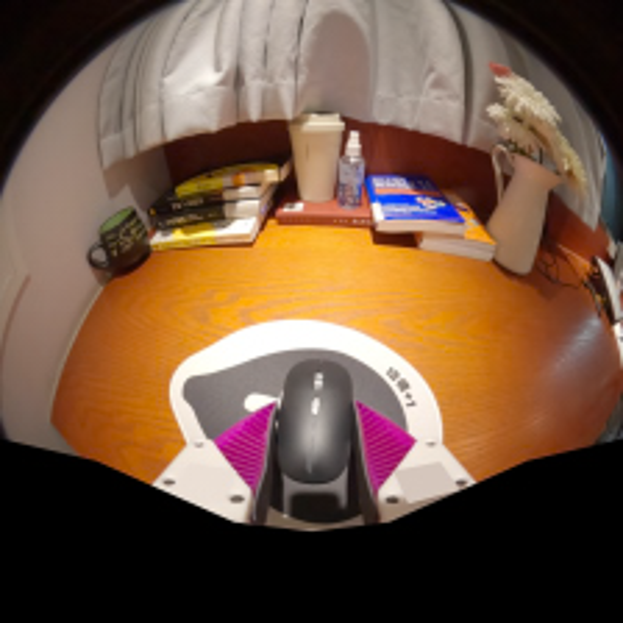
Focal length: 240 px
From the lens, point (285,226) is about 40 cm away.
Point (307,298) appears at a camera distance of 29 cm.
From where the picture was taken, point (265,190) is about 37 cm away.
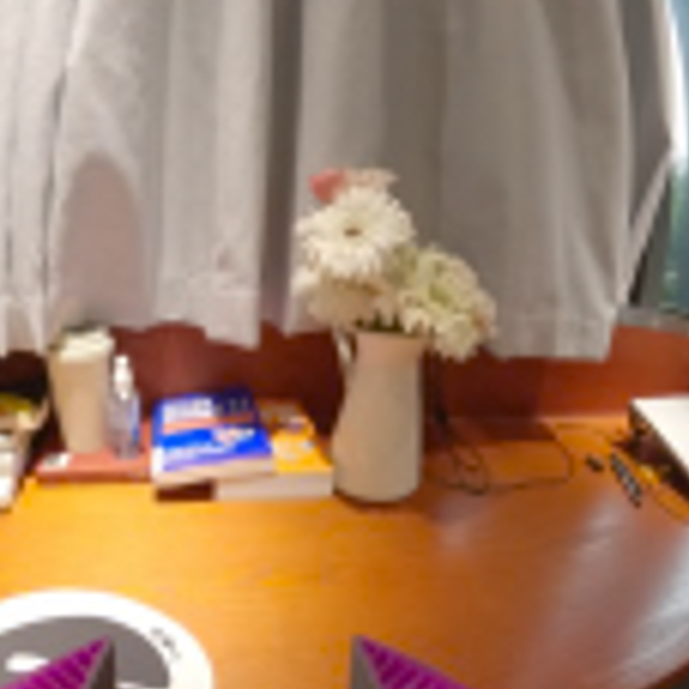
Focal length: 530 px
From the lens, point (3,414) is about 57 cm away.
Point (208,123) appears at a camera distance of 65 cm.
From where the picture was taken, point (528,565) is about 57 cm away.
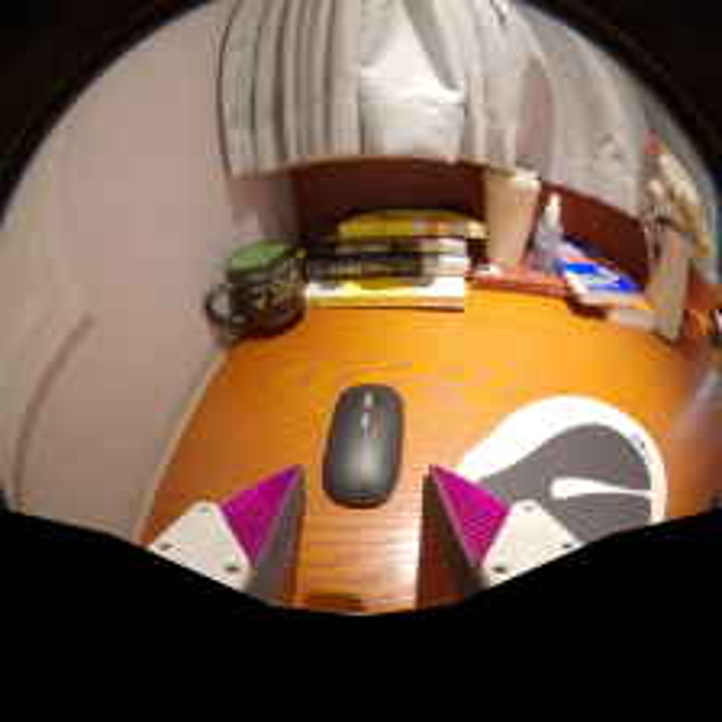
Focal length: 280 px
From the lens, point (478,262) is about 40 cm away.
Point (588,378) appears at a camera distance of 25 cm.
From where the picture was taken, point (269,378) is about 29 cm away.
